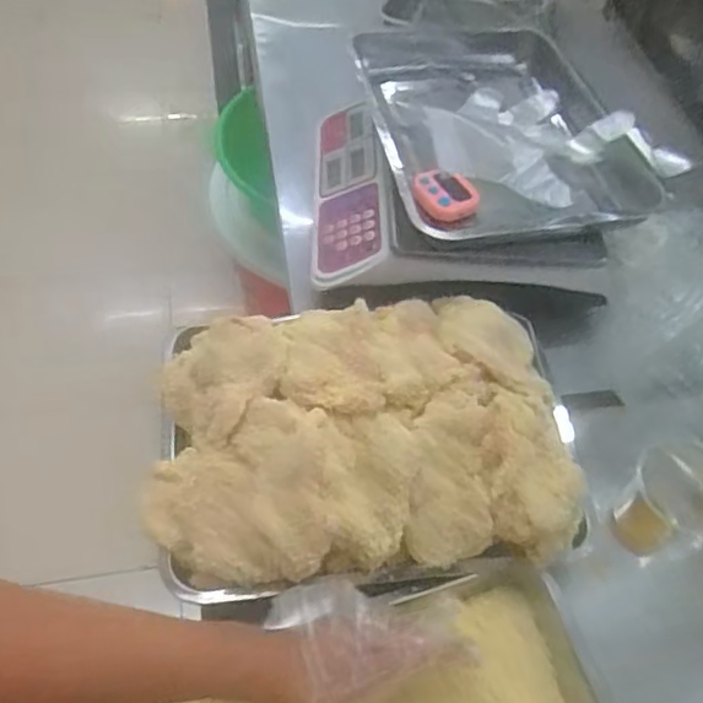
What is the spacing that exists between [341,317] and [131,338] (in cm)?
195.0

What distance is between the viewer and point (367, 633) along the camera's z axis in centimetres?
48.3

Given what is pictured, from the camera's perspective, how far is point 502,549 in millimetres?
597

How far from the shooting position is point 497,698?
57.7 centimetres

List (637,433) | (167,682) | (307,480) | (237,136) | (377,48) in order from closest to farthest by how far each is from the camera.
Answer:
1. (167,682)
2. (307,480)
3. (637,433)
4. (377,48)
5. (237,136)

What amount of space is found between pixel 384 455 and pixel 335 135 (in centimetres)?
53.0

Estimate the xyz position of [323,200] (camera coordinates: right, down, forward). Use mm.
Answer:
(-35, -187, 859)

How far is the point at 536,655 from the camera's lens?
592mm

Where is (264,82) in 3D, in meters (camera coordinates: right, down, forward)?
(-0.147, -0.453, 1.172)

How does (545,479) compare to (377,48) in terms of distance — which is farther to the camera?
(377,48)

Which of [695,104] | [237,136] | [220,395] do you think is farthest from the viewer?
[695,104]

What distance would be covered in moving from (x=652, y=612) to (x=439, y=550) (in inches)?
9.56

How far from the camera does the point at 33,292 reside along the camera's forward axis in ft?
7.65

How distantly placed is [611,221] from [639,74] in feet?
5.02

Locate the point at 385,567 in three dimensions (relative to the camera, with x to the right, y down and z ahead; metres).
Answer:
(0.029, 0.185, 0.596)

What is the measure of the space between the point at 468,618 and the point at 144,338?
2.02m

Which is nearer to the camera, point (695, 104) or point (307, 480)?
point (307, 480)

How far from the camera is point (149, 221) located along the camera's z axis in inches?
88.86

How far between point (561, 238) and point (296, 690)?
0.50 meters

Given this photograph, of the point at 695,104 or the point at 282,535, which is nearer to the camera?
the point at 282,535

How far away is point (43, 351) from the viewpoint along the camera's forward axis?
7.818 feet

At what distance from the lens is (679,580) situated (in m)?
0.67

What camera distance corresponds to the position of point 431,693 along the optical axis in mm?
578
